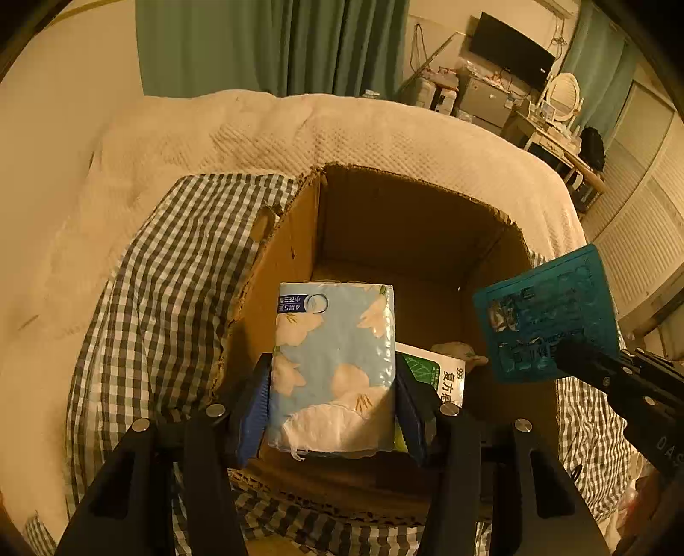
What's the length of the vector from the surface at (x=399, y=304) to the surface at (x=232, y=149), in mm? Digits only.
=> 384
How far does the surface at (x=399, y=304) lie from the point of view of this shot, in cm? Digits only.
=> 31.2
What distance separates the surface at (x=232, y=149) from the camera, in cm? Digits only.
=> 39.5
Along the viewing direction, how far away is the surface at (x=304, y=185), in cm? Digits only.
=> 21.3
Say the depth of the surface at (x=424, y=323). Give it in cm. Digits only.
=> 30.2
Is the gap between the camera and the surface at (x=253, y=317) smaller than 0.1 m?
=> no
